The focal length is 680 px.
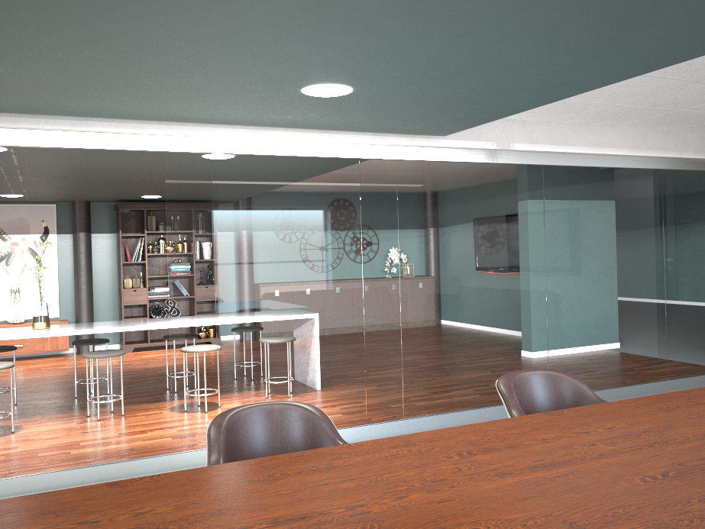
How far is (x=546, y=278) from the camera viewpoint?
517 centimetres

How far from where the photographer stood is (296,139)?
4.24 metres

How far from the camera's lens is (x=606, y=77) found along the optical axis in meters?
3.12

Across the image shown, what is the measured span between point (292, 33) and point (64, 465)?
3.13 m

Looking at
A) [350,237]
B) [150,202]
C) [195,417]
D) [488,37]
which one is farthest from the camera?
[150,202]

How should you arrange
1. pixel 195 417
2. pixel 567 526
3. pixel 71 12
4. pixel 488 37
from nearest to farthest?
pixel 567 526
pixel 71 12
pixel 488 37
pixel 195 417

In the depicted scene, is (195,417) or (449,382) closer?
(195,417)

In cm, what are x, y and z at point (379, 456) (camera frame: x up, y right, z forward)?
(-51, 7, 182)

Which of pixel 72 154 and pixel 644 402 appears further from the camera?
pixel 72 154

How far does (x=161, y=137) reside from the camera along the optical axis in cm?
397

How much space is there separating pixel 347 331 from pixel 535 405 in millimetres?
1989

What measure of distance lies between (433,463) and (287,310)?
105 inches

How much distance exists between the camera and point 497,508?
143cm

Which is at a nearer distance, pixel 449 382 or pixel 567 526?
pixel 567 526

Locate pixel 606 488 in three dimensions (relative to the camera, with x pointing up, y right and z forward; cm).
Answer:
(-50, 57, 152)

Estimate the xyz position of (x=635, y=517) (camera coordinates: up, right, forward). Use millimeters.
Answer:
(-507, 565, 1354)

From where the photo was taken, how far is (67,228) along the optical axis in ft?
30.1

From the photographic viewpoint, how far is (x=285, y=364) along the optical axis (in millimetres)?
4316

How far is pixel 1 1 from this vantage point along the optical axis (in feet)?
6.66

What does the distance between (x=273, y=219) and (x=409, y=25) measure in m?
2.14

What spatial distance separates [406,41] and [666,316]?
166 inches

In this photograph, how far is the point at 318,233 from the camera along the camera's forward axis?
4.40 meters

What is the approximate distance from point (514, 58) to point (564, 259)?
2.78 meters
